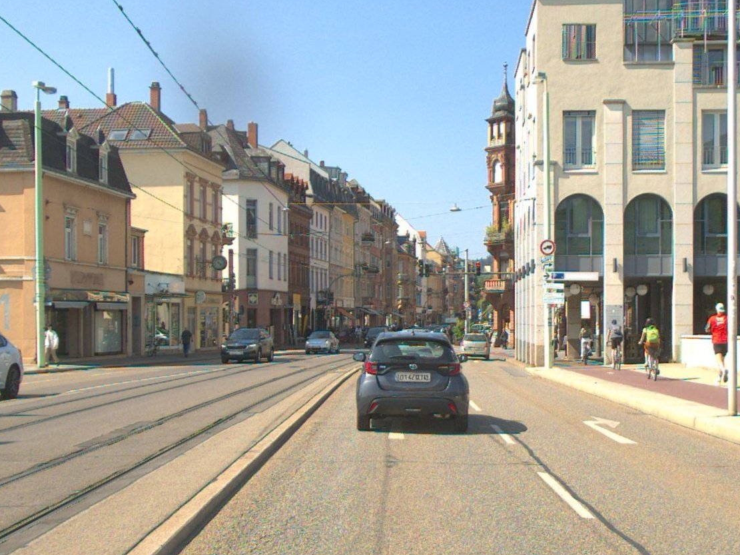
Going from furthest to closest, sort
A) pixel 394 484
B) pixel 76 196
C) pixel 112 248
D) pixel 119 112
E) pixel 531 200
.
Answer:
pixel 119 112
pixel 112 248
pixel 76 196
pixel 531 200
pixel 394 484

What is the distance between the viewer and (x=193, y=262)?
68.4 m

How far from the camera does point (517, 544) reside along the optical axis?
25.5 feet

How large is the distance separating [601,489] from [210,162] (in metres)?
62.8

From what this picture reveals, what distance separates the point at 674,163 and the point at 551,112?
5.43 m

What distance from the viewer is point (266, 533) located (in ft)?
27.0

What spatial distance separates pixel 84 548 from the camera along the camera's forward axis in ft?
23.6

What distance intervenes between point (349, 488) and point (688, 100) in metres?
37.3

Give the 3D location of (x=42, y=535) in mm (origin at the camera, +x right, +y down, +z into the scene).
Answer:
(-2312, 1738, 7673)

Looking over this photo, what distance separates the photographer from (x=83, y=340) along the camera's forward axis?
171 ft

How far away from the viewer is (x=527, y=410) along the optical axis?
21.0 m

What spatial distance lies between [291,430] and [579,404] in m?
9.23

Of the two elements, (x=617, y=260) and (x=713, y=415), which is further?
(x=617, y=260)

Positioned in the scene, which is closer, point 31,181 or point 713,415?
point 713,415

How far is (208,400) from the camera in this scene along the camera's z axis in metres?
23.2

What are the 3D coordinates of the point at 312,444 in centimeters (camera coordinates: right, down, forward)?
(-78, 216, 1454)

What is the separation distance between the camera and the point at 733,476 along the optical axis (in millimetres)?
11503

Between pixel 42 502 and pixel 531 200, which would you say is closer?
pixel 42 502

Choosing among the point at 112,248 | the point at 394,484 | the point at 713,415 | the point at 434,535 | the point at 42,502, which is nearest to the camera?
the point at 434,535

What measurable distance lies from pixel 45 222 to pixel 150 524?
42330 mm

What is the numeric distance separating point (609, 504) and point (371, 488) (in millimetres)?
2327

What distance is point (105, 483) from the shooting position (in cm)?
1059

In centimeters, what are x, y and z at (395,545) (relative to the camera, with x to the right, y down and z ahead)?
(19, 186, 778)
